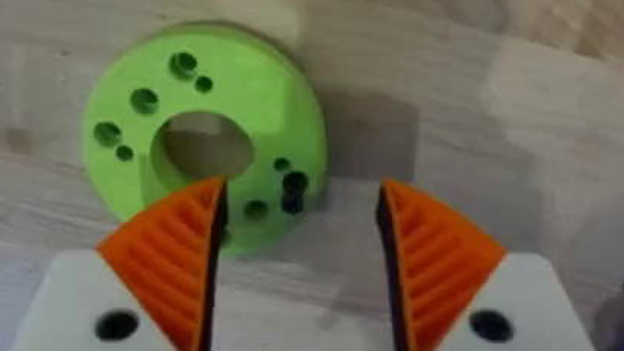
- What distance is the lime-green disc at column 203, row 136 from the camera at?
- 216 mm.
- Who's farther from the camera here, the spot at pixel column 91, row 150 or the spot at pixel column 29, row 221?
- The spot at pixel column 29, row 221.
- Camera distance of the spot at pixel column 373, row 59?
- 205 mm.
